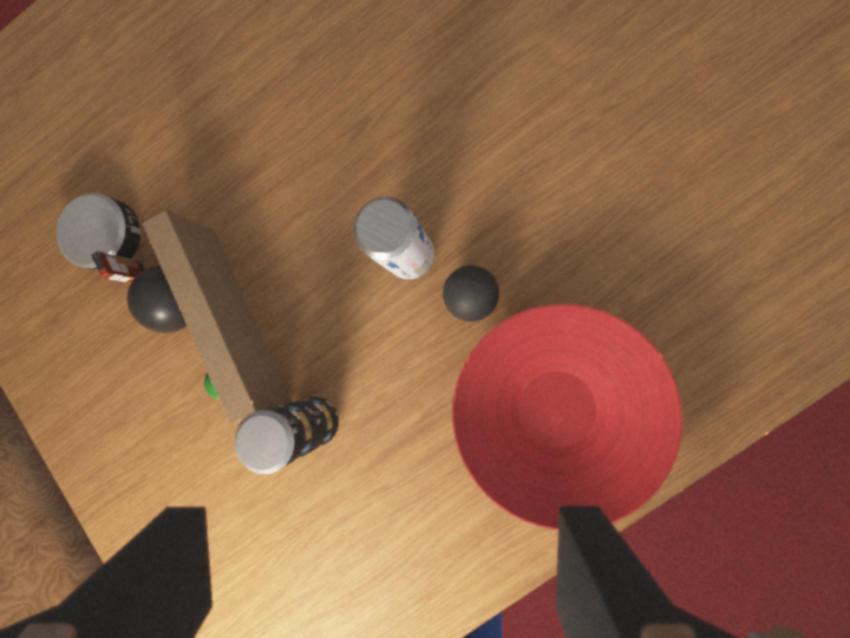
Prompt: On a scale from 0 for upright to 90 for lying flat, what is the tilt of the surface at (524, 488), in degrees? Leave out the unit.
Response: 48

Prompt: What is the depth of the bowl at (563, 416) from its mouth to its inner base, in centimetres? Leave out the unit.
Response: 5.6

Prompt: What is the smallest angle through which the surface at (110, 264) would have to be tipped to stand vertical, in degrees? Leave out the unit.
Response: 1

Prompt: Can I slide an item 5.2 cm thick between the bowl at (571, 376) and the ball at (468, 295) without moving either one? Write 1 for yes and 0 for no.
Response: 0

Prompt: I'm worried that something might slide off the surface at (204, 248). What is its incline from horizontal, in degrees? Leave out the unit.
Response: 90

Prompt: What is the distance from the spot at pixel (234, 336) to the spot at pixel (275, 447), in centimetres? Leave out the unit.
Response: 13.8

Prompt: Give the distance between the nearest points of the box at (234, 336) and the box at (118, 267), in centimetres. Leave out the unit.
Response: 6.6

